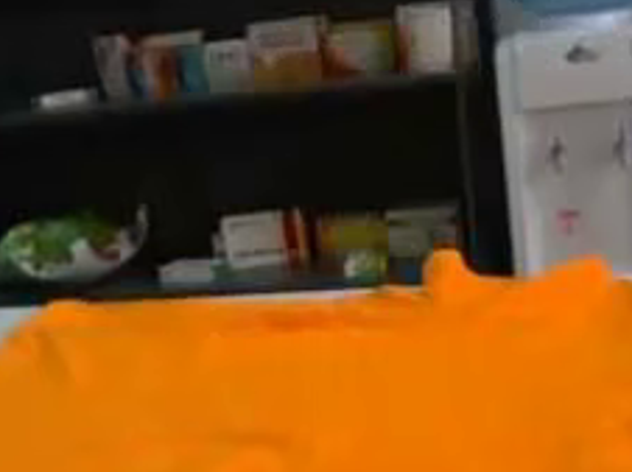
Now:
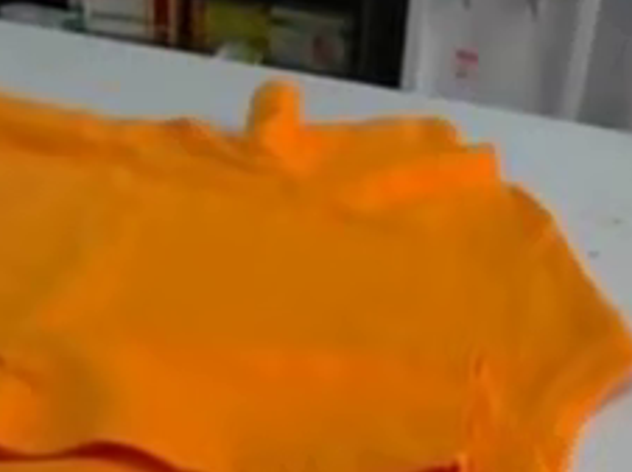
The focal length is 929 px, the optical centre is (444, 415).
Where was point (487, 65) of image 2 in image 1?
[589, 217]
